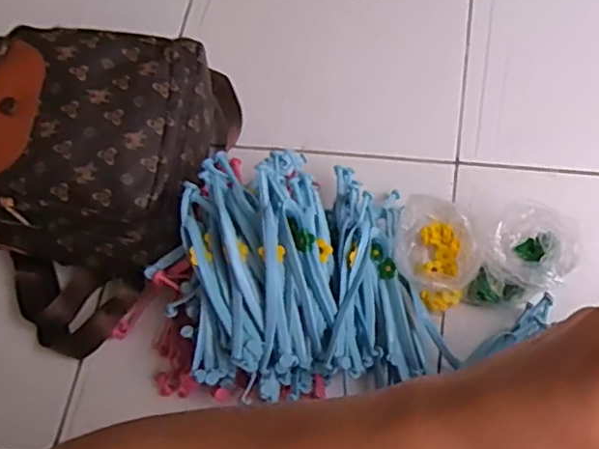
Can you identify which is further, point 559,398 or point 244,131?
point 244,131

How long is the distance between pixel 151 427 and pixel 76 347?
430 mm

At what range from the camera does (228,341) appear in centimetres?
59.9

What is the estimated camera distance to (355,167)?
74.7 cm

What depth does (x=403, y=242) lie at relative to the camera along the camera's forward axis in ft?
2.066

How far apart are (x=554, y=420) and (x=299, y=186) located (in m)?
0.451

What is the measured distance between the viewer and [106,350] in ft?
2.332

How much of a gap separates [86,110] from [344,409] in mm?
514

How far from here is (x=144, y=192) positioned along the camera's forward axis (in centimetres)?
66.1

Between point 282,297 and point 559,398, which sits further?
point 282,297

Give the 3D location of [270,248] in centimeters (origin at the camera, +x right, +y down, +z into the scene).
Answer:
(-2.4, 2.5, 59.0)

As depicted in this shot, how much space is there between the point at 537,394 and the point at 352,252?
0.429 meters

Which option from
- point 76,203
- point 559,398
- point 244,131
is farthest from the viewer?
point 244,131

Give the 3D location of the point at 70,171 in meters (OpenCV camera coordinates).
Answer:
(-0.218, -0.048, 0.657)

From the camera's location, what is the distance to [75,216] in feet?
2.184

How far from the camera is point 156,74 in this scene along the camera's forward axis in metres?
0.689

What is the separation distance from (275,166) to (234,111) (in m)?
0.207

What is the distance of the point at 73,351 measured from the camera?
2.273 feet

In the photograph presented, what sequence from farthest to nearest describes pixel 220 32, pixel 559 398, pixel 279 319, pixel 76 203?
pixel 220 32
pixel 76 203
pixel 279 319
pixel 559 398

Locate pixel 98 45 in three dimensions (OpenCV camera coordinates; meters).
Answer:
(-0.200, -0.180, 0.701)

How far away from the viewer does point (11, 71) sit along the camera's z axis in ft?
2.261

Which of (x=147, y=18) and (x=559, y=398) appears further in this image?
(x=147, y=18)

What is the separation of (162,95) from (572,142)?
54.7 cm
